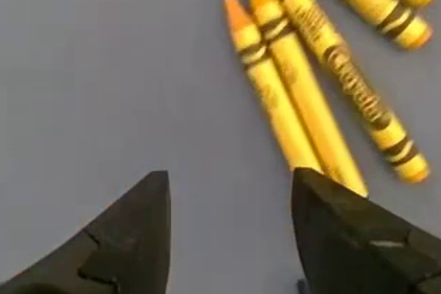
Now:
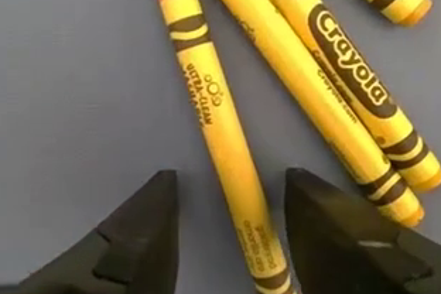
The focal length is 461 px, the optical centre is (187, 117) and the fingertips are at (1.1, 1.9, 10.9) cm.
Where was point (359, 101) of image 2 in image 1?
[359, 117]
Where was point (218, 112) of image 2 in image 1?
[277, 112]
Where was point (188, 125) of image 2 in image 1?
[257, 123]
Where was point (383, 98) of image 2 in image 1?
[376, 116]
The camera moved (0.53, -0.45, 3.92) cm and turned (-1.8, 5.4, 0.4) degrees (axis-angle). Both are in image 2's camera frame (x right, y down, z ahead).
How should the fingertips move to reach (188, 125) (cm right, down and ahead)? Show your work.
In image 1: (257, 123)
Lens distortion: too large to triangulate
Estimated depth ≈ 10.5 cm
Right of the camera = (x - centre x) × depth / focal length = (188 - 187) × 10.5 / 461 = 0.0 cm
Down from the camera = (y - centre y) × depth / focal length = (125 - 117) × 10.5 / 461 = 0.2 cm
Offset = (right, down, depth) - fingertips = (0.0, 0.2, 10.5) - (1.1, 1.9, 10.9) = (-1.1, -1.7, -0.4) cm
Between the fingers? maybe
